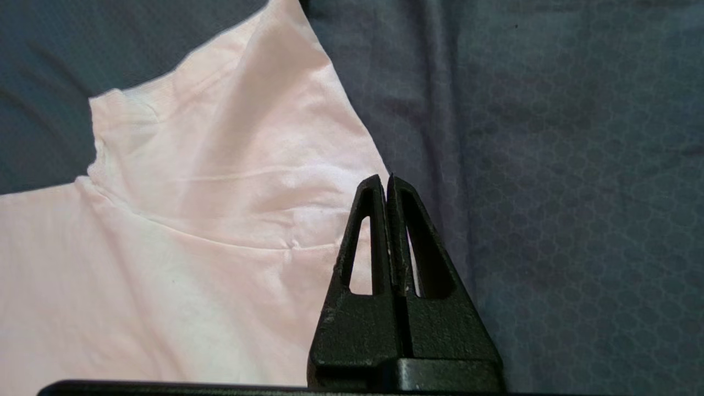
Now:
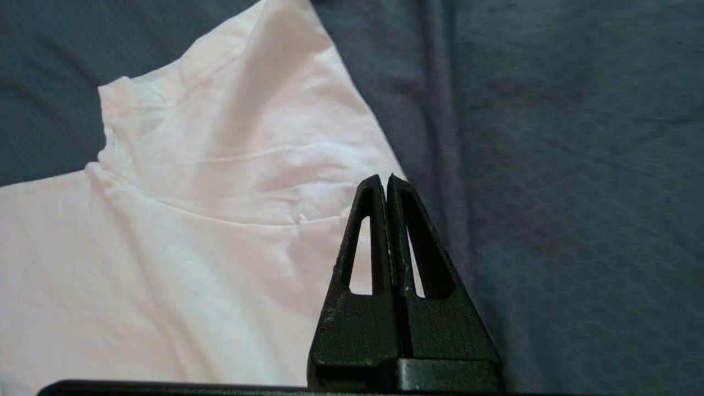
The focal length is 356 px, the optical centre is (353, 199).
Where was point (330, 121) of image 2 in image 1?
[326, 142]
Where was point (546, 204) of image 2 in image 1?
[551, 236]
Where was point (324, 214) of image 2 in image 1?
[318, 241]
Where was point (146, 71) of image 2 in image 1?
[139, 84]
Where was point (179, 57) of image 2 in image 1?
[172, 70]
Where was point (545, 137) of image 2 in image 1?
[551, 164]
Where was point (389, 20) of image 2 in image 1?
[389, 37]
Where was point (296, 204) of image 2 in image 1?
[289, 228]
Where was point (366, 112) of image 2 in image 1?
[363, 133]
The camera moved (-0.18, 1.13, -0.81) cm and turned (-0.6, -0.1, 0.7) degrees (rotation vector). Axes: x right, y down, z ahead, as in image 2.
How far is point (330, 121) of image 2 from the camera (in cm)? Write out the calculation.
Same point in image 1: (326, 142)
Lens distortion: small
With the camera's turn undone = (326, 142) rotated by (0.6, 0.1, -0.7) degrees = (326, 139)
Disparity in y = 139 - 121 = 18 px
Pixels from centre = 139 - 199 = -60 px
Depth = (focal length * move down - pixels from centre * move ahead) / disparity = (356 * 1.13 - (-60) * (-0.81)) / 18 = (402.28 - 48.6) / 18 = 353.68 / 18 = 19.6 cm
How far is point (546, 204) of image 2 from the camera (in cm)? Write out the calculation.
Same point in image 1: (551, 236)
Lens distortion: small
With the camera's turn undone = (551, 236) rotated by (0.6, 0.1, -0.7) degrees = (552, 230)
Disparity in y = 230 - 204 = 26 px
Pixels from centre = 230 - 199 = 31 px
Depth = (focal length * move down - pixels from centre * move ahead) / disparity = (356 * 1.13 - 31 * (-0.81)) / 26 = (402.28 - (-25.11)) / 26 = 427.39 / 26 = 16.4 cm
